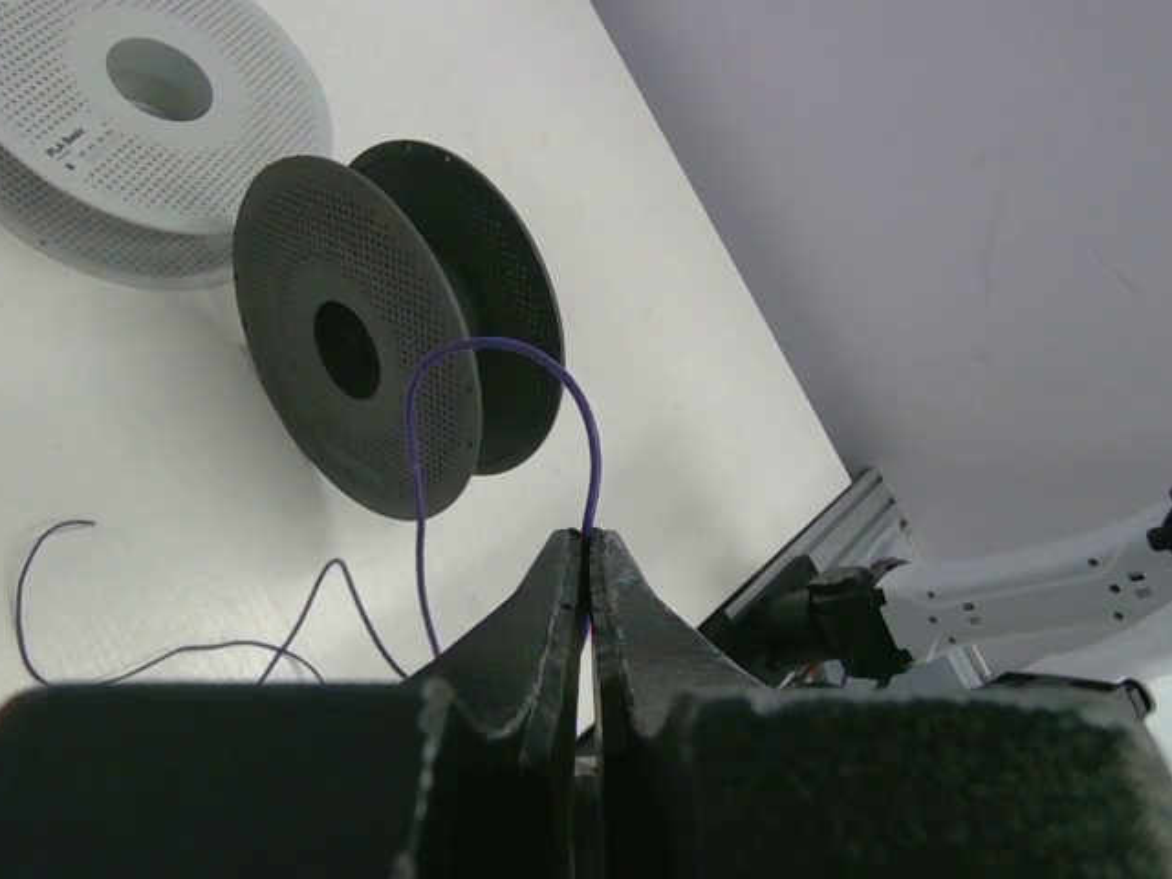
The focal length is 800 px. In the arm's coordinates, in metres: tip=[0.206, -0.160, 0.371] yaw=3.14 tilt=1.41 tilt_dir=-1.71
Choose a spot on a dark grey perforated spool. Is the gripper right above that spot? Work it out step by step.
Dark grey perforated spool: at (359, 251)
Where the gripper would land: (153, 738)
Gap right in the image ≈ 0.007 m
Gap up in the image ≈ 0.206 m
Image right, in the arm's axes = (cos(yaw), sin(yaw)) = (cos(3.14), sin(3.14)) = (-1.000, 0.002)
Image up, in the arm's axes = (-sin(yaw), cos(yaw)) = (-0.002, -1.000)
Move = gap right × image right + gap up × image up = 0.007 × (-1.000, 0.002) + 0.206 × (-0.002, -1.000) = (-0.007, -0.206) m
Target = tip + move = (0.206, -0.160) + (-0.007, -0.206) = (0.199, -0.366) m
Distance to move = √((-0.007)² + (-0.206)²) = 0.206 m
Lined up (within 0.02 m)? 0.206 ≥ 0.02, so no
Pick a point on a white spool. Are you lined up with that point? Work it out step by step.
White spool: at (118, 105)
Where the gripper would land: (153, 738)
Gap right in the image ≈ -0.107 m
Gap up in the image ≈ 0.306 m
Image right, in the arm's axes = (cos(yaw), sin(yaw)) = (cos(3.14), sin(3.14)) = (-1.000, 0.002)
Image up, in the arm's axes = (-sin(yaw), cos(yaw)) = (-0.002, -1.000)
Move = gap right × image right + gap up × image up = -0.107 × (-1.000, 0.002) + 0.306 × (-0.002, -1.000) = (0.106, -0.306) m
Target = tip + move = (0.206, -0.160) + (0.106, -0.306) = (0.312, -0.466) m
Distance to move = √(0.106² + (-0.306)²) = 0.324 m
Lined up (within 0.02 m)? 0.324 ≥ 0.02, so no
